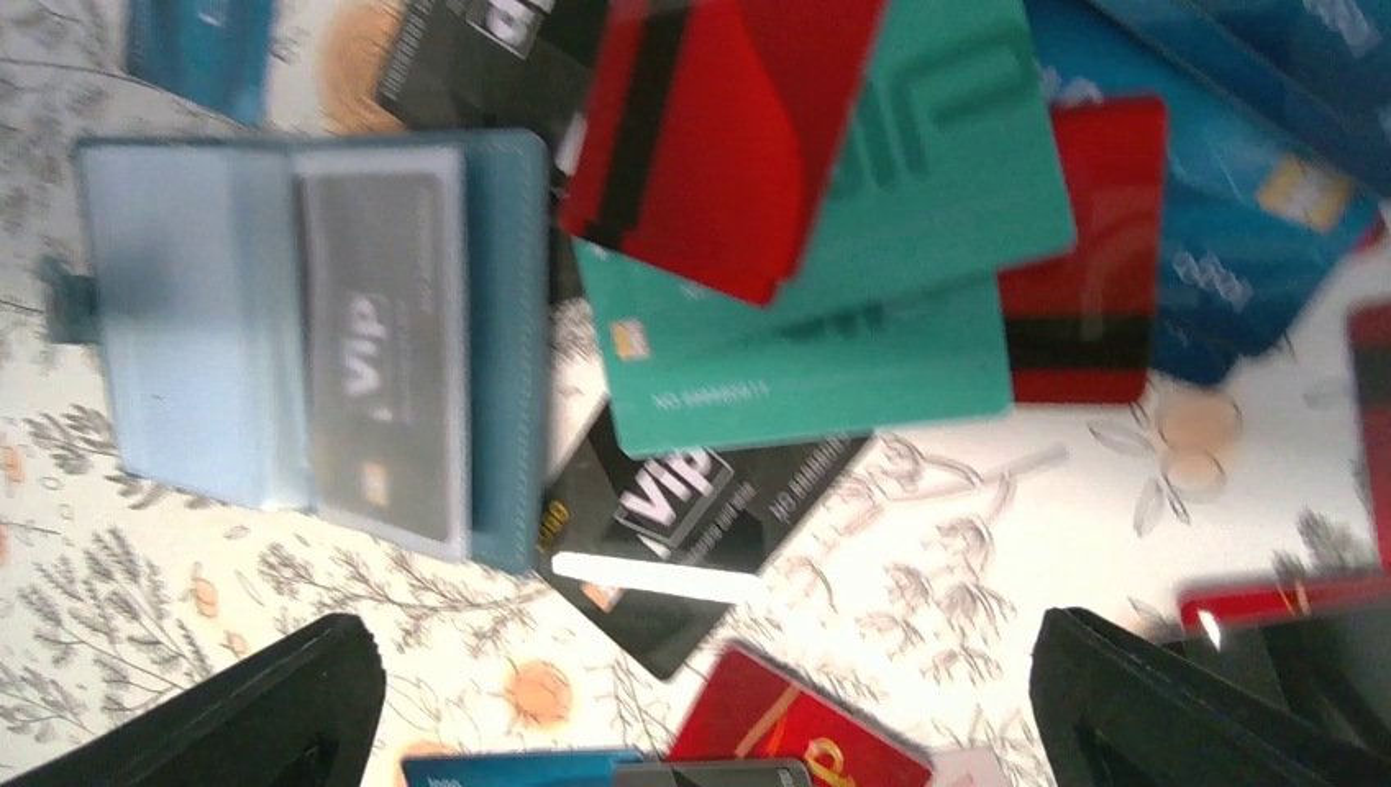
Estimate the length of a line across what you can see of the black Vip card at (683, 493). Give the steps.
True size: about 5.1 cm
Opposite edges: (596, 421), (765, 562)
Apparent size = sqrt((765 - 596)^2 + (562 - 421)^2) = 220 px
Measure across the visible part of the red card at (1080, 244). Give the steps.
True size: about 5.1 cm
Opposite edges: (1071, 402), (1089, 106)
Apparent size = sqrt((1089 - 1071)^2 + (402 - 106)^2) = 297 px
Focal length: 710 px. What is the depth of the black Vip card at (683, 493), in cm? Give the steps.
Distance = focal length * true size / apparent size = 710 * 5.1 / 220 = 16.5 cm
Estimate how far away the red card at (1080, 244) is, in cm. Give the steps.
Distance = focal length * true size / apparent size = 710 * 5.1 / 297 = 12.2 cm
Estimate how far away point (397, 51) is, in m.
0.166
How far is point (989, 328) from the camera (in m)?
0.130
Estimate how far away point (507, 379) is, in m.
0.162
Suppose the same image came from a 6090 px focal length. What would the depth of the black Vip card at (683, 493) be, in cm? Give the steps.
Distance = focal length * true size / apparent size = 6090 * 5.1 / 220 = 141.2 cm
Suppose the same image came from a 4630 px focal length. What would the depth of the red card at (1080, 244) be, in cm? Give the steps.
Distance = focal length * true size / apparent size = 4630 * 5.1 / 297 = 79.5 cm
